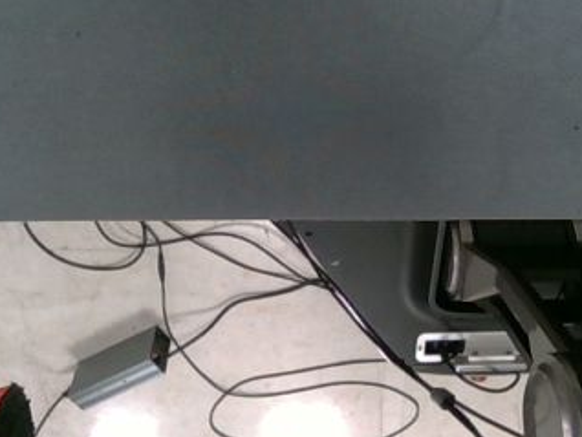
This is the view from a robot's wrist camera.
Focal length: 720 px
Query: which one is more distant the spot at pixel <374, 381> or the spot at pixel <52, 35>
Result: The spot at pixel <374, 381>.
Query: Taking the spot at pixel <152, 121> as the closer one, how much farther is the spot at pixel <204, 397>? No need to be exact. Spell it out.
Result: Five feet.
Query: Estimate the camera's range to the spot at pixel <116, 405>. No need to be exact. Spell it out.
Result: Five feet.
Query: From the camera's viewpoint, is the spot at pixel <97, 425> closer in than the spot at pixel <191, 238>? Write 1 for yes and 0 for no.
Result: 0
